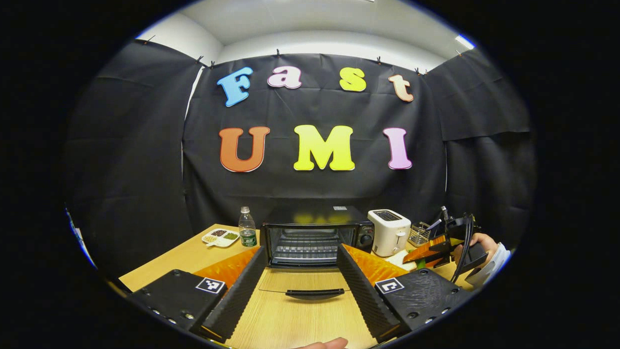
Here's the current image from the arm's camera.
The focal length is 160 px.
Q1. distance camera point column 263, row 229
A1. 39.8 centimeters

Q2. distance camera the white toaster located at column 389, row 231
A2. 45.3 centimeters

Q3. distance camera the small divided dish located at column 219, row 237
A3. 57.3 centimeters

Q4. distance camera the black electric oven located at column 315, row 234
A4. 62.0 centimeters

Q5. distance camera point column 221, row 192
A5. 81.6 centimeters

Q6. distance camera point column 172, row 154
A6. 64.5 centimeters

